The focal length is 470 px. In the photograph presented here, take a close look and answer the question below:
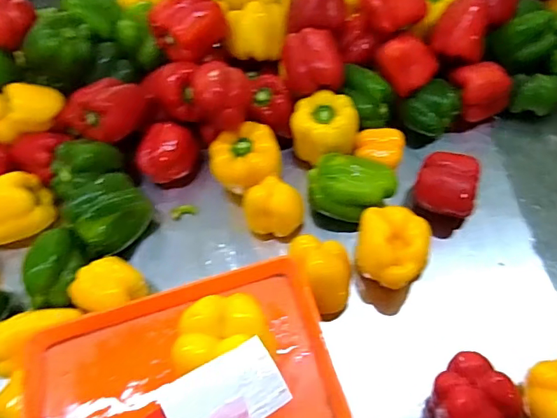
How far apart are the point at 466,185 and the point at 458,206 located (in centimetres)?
3.0

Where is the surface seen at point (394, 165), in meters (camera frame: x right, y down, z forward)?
(0.173, -0.064, 0.678)

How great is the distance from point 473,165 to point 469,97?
0.156m

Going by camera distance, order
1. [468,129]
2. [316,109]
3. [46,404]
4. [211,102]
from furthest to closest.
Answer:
1. [468,129]
2. [316,109]
3. [211,102]
4. [46,404]

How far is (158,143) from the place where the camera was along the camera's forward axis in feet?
2.294

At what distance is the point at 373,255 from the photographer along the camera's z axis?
56.8 cm

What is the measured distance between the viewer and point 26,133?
2.406ft

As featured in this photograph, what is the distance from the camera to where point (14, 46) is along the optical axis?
723mm

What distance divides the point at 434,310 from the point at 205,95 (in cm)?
42.7

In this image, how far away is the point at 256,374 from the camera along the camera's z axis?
25.4cm

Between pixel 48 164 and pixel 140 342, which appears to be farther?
pixel 48 164

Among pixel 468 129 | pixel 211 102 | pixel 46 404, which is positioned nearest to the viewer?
pixel 46 404

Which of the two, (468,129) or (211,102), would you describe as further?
(468,129)

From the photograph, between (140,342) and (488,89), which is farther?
(488,89)

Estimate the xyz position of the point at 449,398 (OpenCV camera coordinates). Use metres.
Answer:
(0.177, 0.195, 0.472)

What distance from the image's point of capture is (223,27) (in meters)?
0.747

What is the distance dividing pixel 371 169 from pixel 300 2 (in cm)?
28.2

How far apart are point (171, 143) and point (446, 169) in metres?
0.398

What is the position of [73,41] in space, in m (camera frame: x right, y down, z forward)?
(-0.295, -0.244, 0.699)

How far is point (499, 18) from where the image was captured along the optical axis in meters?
0.744

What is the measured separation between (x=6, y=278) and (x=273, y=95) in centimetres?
48.6

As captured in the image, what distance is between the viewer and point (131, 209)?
2.181 feet

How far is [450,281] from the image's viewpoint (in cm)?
64.5
